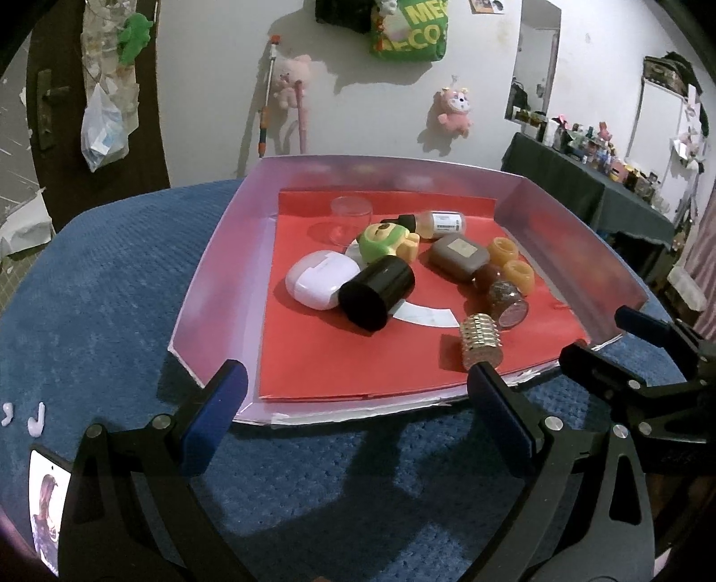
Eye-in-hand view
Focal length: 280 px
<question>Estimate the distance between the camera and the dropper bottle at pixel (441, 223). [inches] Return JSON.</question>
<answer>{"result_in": 10.0}</answer>
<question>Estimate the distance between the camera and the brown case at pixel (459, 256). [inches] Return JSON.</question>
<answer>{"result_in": 8.8}</answer>
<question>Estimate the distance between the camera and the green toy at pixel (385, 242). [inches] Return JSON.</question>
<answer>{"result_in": 8.1}</answer>
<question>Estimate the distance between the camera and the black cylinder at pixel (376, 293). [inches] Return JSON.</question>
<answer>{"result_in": 6.4}</answer>
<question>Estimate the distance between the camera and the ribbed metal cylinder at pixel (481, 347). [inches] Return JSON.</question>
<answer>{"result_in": 5.8}</answer>
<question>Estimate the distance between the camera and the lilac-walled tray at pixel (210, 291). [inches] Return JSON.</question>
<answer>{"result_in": 4.9}</answer>
